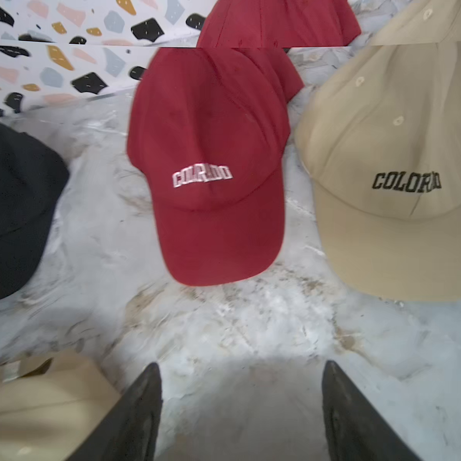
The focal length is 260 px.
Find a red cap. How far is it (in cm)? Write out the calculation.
Location: (210, 128)
Endpoints: (192, 285), (224, 48)
Apparent size = √((224 - 192)² + (285 - 48)²) = 239 px
Real size ≈ 25.8 cm
Distance from the camera = focal length × real size / apparent size = 260 × 25.8 / 239 = 28.1 cm
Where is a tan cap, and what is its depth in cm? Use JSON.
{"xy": [400, 127], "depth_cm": 26.2}
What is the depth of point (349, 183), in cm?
28.1
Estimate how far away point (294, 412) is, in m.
0.25
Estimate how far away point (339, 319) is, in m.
0.26
